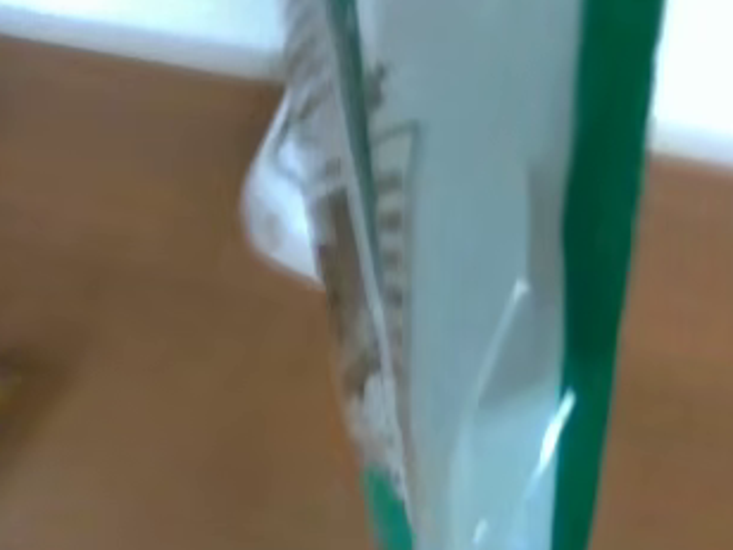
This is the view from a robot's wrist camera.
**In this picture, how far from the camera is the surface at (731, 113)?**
roughly 45.4 cm

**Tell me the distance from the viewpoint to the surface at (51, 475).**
roughly 43.1 cm

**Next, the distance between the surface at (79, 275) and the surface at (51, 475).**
roughly 12.0 cm

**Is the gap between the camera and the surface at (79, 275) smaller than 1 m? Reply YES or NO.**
YES

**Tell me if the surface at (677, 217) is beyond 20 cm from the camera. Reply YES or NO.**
YES

